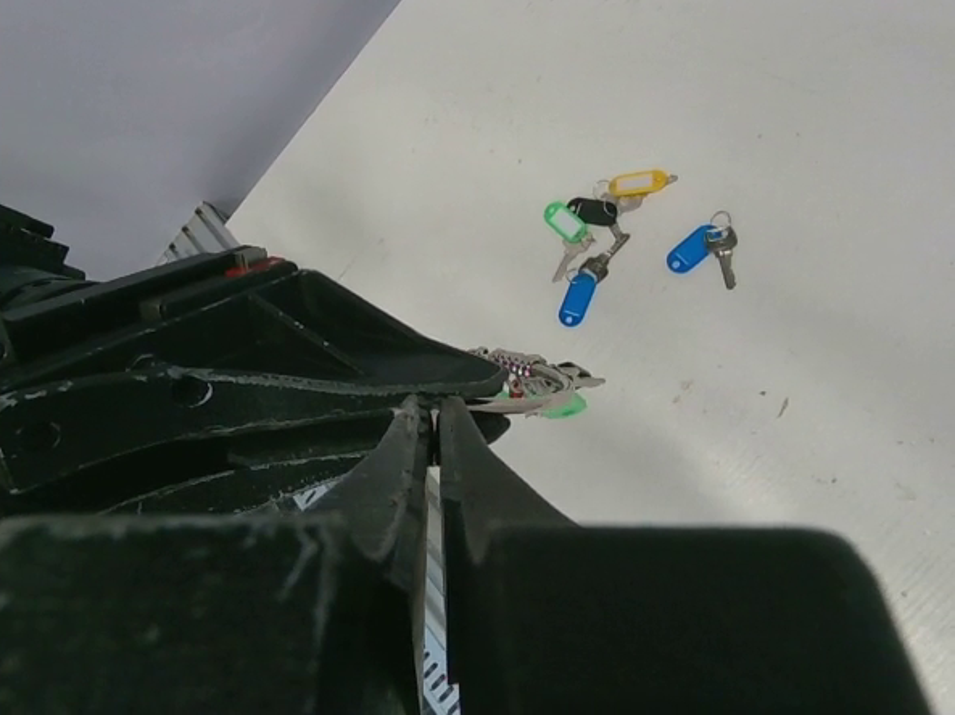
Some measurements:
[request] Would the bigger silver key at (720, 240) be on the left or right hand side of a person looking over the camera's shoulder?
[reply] Right
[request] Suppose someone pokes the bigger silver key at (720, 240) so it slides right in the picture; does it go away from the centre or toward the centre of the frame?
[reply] Away from the centre
